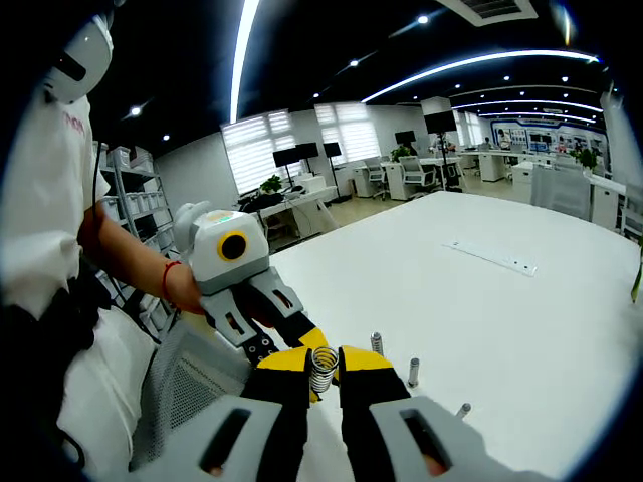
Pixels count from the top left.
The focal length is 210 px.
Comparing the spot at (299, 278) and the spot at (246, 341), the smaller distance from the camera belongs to the spot at (246, 341).
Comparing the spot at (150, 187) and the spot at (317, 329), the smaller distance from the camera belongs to the spot at (317, 329).
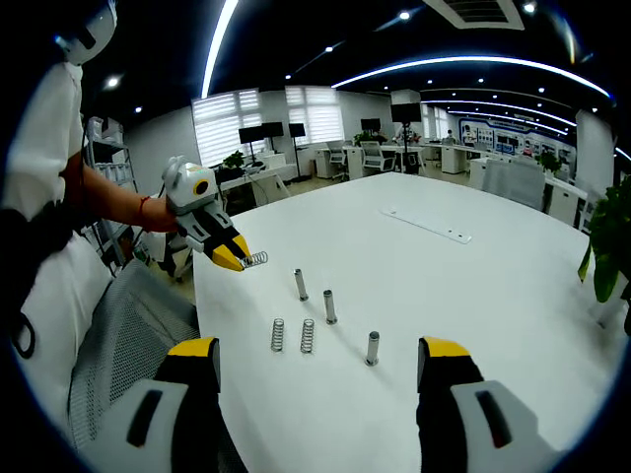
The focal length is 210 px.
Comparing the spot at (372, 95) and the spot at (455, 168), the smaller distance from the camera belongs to the spot at (455, 168).
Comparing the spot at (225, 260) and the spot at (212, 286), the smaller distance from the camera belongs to the spot at (225, 260).
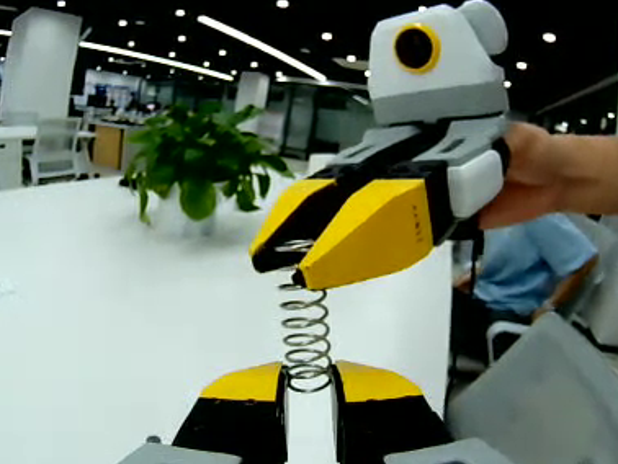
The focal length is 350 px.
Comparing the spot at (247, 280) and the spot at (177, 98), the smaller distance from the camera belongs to the spot at (247, 280).
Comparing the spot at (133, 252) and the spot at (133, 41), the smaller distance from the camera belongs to the spot at (133, 252).
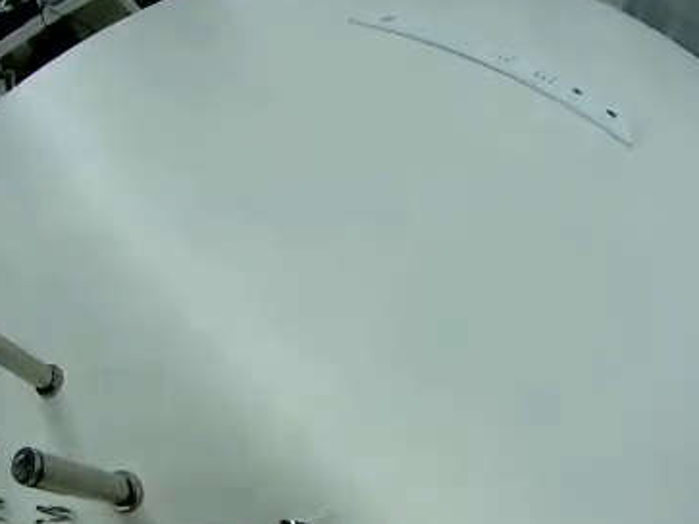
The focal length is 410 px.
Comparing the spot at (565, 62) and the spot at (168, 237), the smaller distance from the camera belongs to the spot at (168, 237).
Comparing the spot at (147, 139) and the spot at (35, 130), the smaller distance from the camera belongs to the spot at (147, 139).
